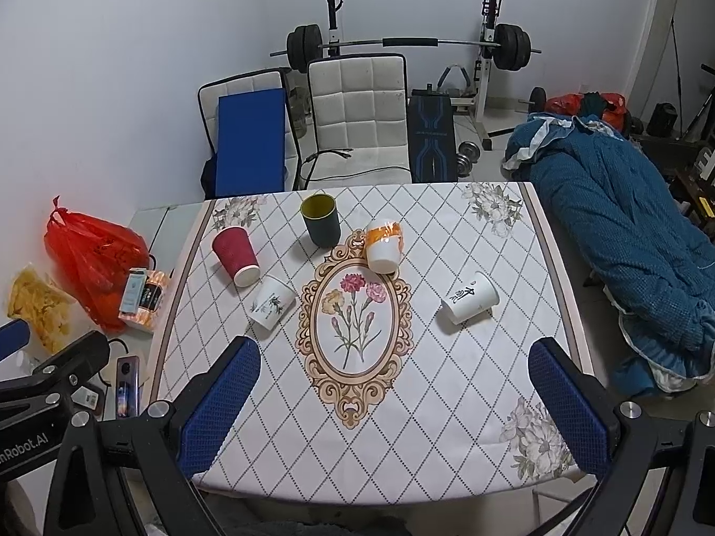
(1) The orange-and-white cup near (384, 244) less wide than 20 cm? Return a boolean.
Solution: True
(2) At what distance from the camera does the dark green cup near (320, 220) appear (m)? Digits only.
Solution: 0.617
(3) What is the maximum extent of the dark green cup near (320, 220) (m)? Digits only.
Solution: 0.125
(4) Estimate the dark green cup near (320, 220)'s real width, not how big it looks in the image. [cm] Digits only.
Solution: 6.8
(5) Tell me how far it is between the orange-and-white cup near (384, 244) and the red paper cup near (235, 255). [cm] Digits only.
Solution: 30.6
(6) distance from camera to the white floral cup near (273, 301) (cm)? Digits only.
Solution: 56.2
